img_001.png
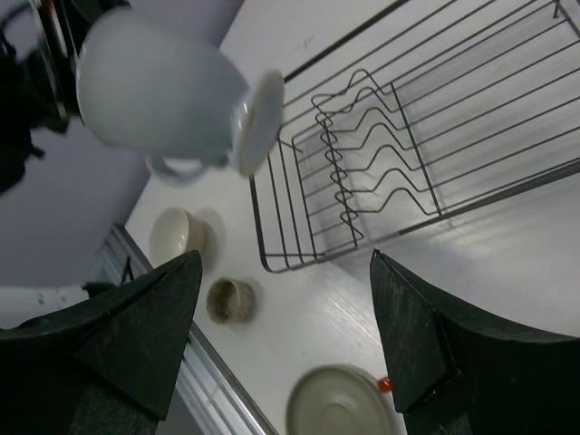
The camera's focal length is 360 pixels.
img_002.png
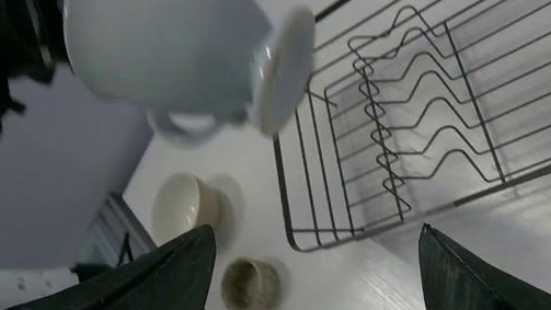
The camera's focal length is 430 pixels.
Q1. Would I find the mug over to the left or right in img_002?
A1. left

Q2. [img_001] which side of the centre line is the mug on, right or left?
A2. left

